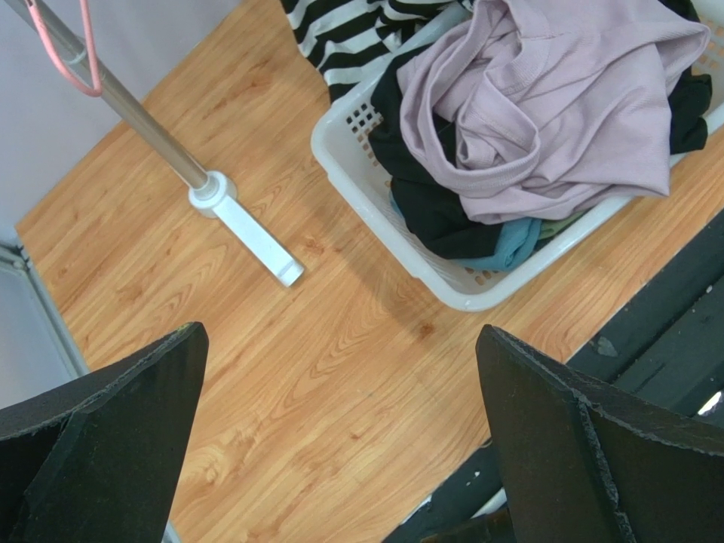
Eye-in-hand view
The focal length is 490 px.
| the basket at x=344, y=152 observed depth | 51.8 centimetres |
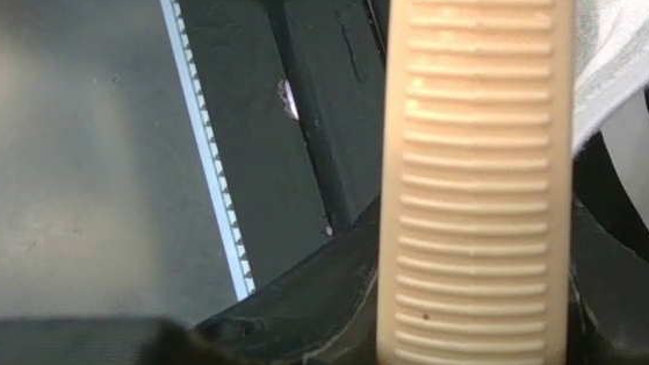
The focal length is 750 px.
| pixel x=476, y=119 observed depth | 7.3 centimetres |
